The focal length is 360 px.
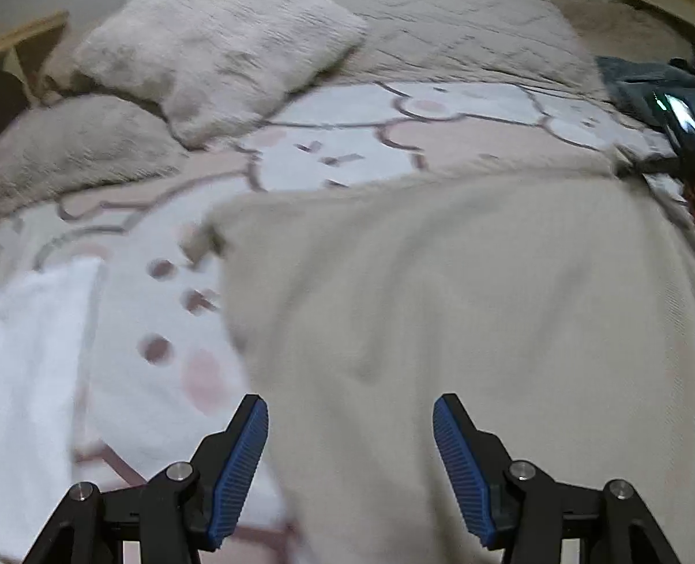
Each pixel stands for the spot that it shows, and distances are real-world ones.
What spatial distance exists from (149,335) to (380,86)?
0.513 metres

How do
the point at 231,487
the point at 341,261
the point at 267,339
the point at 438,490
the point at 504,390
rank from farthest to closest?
1. the point at 341,261
2. the point at 267,339
3. the point at 504,390
4. the point at 438,490
5. the point at 231,487

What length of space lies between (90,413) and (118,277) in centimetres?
13.7

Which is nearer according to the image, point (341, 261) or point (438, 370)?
point (438, 370)

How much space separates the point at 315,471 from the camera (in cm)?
18.7

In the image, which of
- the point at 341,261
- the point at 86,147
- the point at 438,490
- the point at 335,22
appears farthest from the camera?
the point at 335,22

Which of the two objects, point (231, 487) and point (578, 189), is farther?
point (578, 189)

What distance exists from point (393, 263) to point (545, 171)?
10.26 inches

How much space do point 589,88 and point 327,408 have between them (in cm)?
87.0

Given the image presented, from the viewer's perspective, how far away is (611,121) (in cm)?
51.2

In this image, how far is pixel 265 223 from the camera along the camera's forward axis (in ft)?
1.069

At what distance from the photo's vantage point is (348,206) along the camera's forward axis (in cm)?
33.6

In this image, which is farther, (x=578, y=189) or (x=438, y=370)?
(x=578, y=189)

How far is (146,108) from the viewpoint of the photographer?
0.392 metres

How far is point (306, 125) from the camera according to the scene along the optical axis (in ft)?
1.469

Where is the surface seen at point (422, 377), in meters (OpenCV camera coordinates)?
(0.050, 0.063, 0.225)

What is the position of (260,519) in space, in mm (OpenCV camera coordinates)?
(-51, 136, 166)

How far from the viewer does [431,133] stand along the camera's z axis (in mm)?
424

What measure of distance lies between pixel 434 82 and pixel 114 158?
1.725 ft

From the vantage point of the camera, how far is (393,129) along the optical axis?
0.430 metres

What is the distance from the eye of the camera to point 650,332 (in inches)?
9.07

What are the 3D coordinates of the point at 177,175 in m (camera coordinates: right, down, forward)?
(-0.207, -0.134, 0.385)

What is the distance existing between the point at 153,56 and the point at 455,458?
20.73 inches
